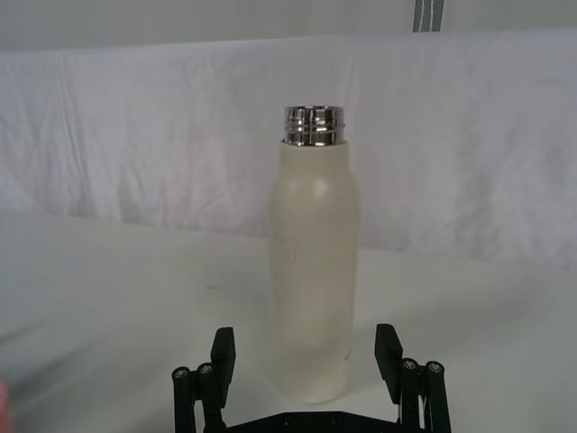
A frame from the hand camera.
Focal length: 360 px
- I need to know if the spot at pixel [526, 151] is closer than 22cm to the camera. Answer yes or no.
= no
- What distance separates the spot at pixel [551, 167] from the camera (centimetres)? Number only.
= 51
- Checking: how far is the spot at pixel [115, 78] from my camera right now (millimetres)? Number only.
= 625
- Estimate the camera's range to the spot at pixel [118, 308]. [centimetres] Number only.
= 42
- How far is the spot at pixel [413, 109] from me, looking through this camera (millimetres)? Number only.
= 522
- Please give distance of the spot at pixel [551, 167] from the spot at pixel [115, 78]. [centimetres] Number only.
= 72
